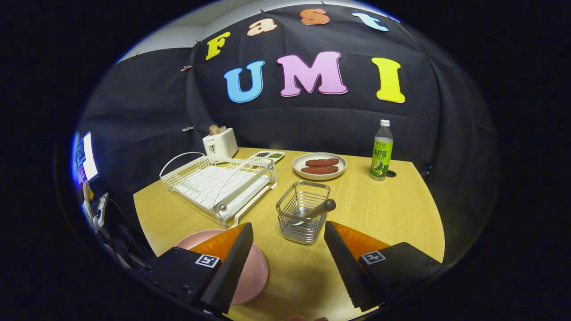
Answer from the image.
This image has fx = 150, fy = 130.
<question>What's the depth to the spot at pixel 237,109?</question>
<answer>About 80.4 centimetres from the camera.</answer>
<question>What's farther from the viewpoint: the spot at pixel 256,229 or the white dish rack @ 219,180?</question>
<answer>I'd go with the white dish rack @ 219,180.</answer>
<question>distance camera the green drink bottle @ 381,151</question>
<answer>Looks like 36.4 centimetres.</answer>
<question>Let me know whether the pink plate @ 254,271 is farther from the camera than 8 centimetres. (Y/N)</question>
<answer>Y</answer>
<question>What's the range from the camera to the spot at pixel 251,77?</question>
<answer>66.6 centimetres from the camera.</answer>
<question>If you measured from the camera, would the spot at pixel 360,206 or the spot at pixel 280,96 be closer?</question>
<answer>The spot at pixel 360,206 sits closer.</answer>
